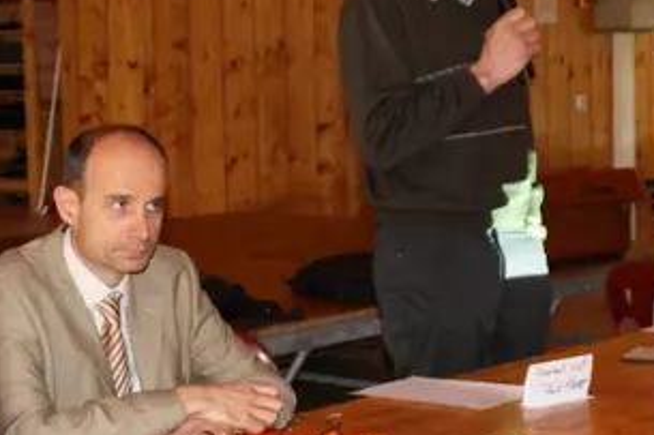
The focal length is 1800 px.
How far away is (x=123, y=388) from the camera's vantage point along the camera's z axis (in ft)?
9.33

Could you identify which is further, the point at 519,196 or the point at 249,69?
the point at 249,69

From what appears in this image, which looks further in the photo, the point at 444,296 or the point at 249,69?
the point at 249,69

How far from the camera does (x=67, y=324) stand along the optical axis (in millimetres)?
2756

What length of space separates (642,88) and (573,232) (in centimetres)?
381

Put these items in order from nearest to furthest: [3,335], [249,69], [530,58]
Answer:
[3,335] → [530,58] → [249,69]

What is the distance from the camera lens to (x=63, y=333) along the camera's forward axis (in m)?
2.74

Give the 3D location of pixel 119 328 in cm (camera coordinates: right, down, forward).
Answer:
(-33, 18, 285)

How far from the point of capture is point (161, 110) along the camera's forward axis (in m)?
8.04

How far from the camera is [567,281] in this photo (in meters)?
6.41

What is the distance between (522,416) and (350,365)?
3.55 m

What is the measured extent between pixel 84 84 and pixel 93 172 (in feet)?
17.0

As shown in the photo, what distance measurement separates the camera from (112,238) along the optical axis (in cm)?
274

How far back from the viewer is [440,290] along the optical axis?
11.4 ft

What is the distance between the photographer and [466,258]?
11.5ft

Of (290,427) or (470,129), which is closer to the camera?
(290,427)

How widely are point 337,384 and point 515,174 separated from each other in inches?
102

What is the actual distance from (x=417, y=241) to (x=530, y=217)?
0.25 m

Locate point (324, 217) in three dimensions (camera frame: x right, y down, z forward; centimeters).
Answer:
(-1, 0, 819)

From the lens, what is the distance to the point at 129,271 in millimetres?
2764

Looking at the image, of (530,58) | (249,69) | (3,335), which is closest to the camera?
(3,335)

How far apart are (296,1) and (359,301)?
3.47 metres

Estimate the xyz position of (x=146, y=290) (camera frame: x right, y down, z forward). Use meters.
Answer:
(-0.29, 0.12, 2.90)
